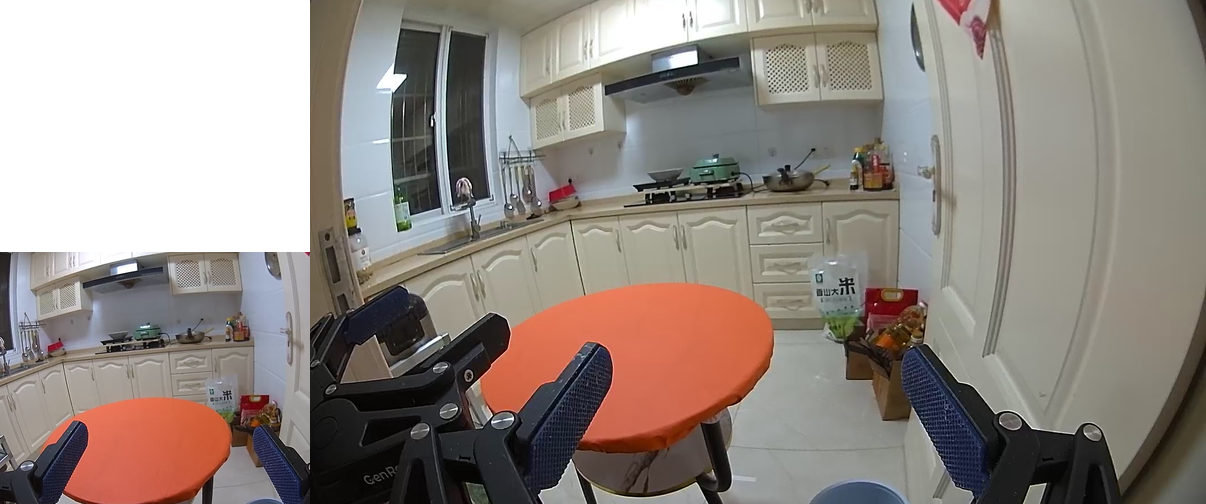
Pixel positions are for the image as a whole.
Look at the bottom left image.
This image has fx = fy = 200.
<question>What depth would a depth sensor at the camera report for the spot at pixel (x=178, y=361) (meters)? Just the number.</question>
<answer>2.01</answer>
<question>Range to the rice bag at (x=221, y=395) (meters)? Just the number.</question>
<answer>1.90</answer>
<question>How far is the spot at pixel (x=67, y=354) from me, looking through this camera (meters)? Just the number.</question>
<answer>2.37</answer>
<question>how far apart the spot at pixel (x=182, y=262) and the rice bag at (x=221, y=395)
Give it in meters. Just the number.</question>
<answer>1.50</answer>
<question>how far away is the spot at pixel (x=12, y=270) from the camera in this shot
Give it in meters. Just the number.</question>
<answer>1.85</answer>
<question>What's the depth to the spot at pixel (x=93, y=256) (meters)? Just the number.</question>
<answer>2.08</answer>
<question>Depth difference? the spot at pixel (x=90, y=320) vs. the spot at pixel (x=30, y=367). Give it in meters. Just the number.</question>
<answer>0.92</answer>
